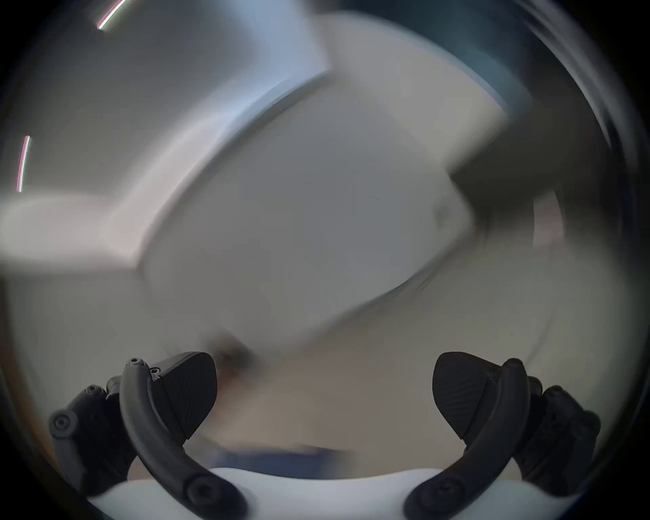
Work out how far point (235, 337) is from point (219, 305). Answer in meters. -> 0.34 metres
How far off is point (363, 170) from whoever took this picture in meters? -> 1.33 metres
depth of point (461, 179)
Answer in meters. -> 1.20 metres
What is the distance between the camera and point (235, 337) in meters? -> 1.63 metres
What's the depth of point (258, 235) in this frame in meters? -> 1.50 metres
I want to know how far point (256, 215) is from the camera. Answer in meters. -> 1.49 metres
From the camera's viewpoint, is point (219, 305) closer in than point (329, 142)? (yes/no) -> No
what is distance between point (363, 170) and point (329, 142)
Answer in meters. -> 0.37 metres
